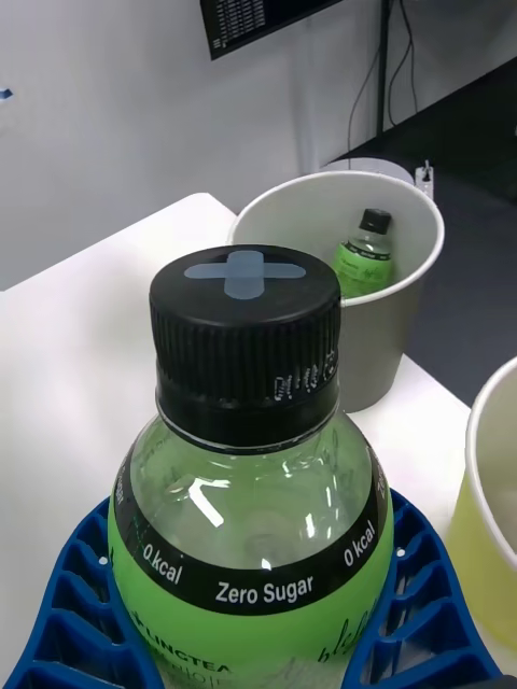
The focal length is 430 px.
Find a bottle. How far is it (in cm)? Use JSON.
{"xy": [366, 262], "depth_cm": 46.7}
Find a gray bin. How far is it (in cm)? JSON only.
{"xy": [372, 342], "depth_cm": 41.3}
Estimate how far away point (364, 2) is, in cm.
176.3
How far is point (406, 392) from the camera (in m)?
0.546
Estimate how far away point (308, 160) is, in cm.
213.6
